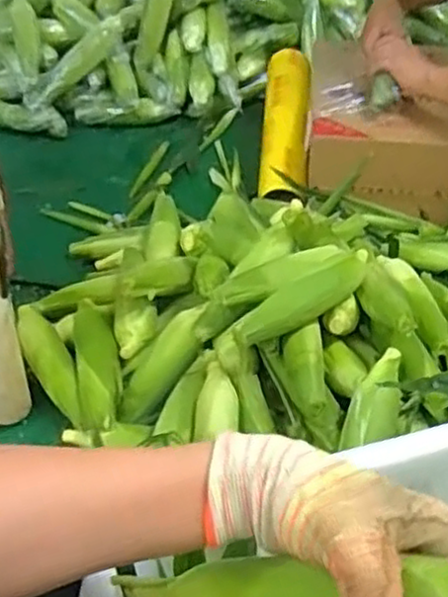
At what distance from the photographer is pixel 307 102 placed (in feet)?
4.699

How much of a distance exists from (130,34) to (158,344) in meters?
0.936

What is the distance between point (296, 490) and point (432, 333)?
69.2 centimetres

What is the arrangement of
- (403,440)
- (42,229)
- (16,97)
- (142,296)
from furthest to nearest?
(16,97), (42,229), (142,296), (403,440)

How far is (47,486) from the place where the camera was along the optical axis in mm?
323

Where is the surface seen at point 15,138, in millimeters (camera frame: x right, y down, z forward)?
(-448, -340, 1673)

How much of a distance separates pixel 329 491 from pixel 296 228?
0.750 m

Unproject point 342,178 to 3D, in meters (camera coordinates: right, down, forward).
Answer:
(0.219, -0.213, 1.295)

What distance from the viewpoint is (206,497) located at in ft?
1.067

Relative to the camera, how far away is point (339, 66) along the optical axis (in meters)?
1.485

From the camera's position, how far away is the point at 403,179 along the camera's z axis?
4.166ft

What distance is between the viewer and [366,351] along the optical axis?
3.362 ft

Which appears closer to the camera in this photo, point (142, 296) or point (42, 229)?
point (142, 296)

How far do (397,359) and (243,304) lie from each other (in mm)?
217

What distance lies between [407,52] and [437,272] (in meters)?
0.407

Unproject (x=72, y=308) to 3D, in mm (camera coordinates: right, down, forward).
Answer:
(-236, 23, 1171)

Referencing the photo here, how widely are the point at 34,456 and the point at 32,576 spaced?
54 millimetres

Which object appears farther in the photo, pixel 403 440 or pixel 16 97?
pixel 16 97

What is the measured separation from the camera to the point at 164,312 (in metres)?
1.131

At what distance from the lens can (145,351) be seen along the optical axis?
1.043 metres

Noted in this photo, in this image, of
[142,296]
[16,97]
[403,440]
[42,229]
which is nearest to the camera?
[403,440]

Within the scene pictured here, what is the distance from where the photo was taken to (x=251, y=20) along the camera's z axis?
1.764 m
